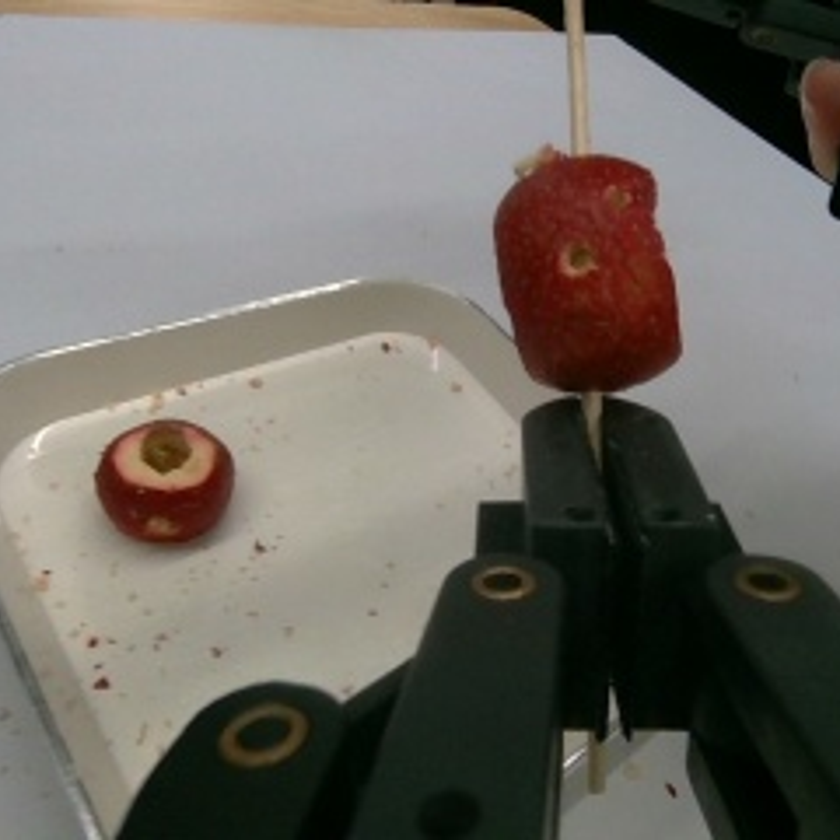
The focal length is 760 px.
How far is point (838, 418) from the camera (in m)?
0.297
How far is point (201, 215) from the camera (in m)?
0.274
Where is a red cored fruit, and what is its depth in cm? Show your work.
Pixel: (162, 477)
Edge pixels: (164, 421), (164, 540)
Apparent size = 540 − 421 = 119 px
Physical size ≈ 2.8 cm
Depth = focal length × physical size ÷ apparent size = 760 × 2.8 ÷ 119 = 17.9 cm
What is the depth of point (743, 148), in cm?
48.7
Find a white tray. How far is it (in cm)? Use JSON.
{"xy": [358, 386], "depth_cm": 23.0}
